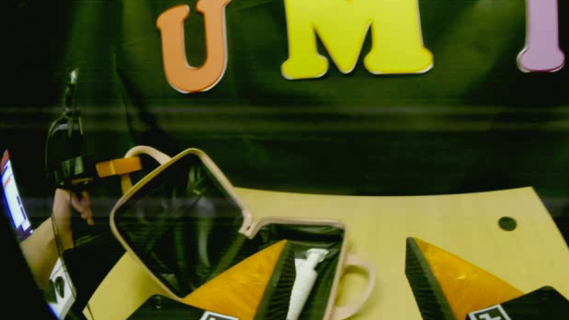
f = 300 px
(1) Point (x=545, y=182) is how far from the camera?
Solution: roughly 0.674 metres
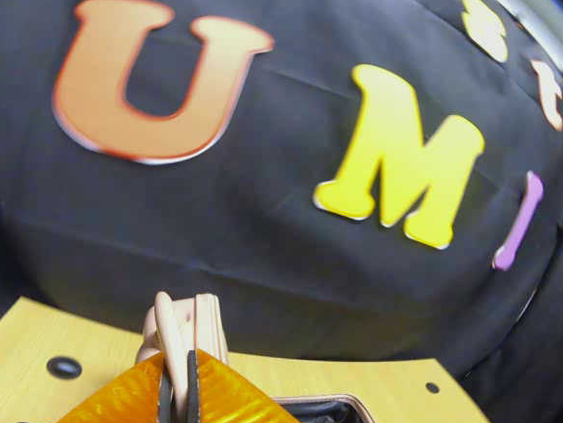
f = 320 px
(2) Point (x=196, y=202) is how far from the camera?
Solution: roughly 0.419 metres
